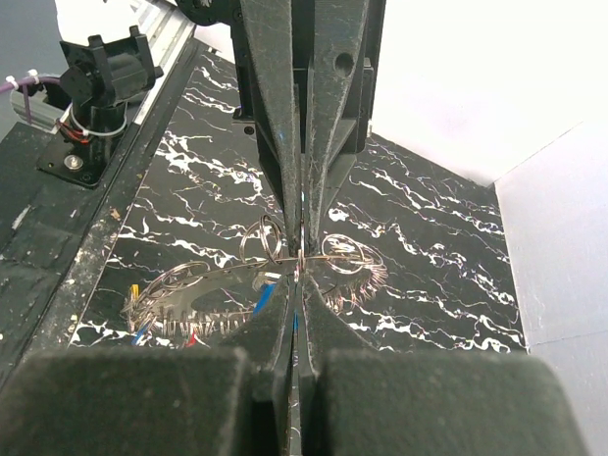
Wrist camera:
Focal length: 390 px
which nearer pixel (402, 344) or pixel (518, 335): Pixel (402, 344)
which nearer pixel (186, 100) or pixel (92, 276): Pixel (92, 276)
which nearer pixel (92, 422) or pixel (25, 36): Pixel (92, 422)
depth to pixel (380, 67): 71.4cm
